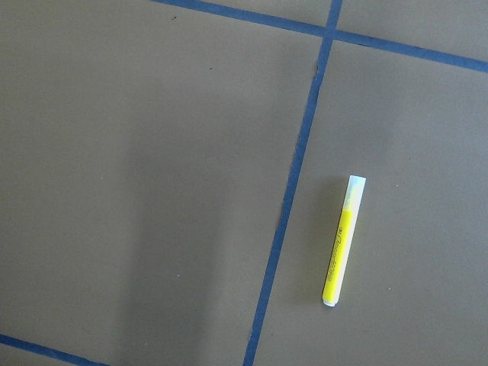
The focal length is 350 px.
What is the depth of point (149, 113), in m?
0.369
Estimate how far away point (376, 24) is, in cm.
35.2
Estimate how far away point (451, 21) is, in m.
0.348
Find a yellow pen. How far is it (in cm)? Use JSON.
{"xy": [348, 219], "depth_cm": 34.6}
